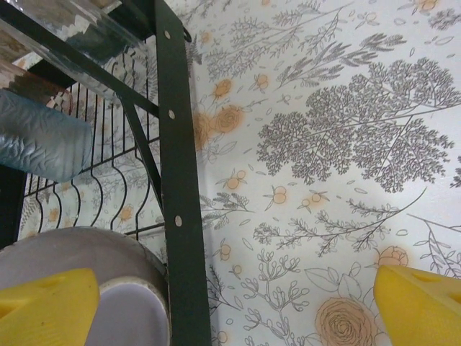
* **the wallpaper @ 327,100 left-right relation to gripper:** right
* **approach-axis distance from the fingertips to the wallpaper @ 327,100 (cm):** 17.4
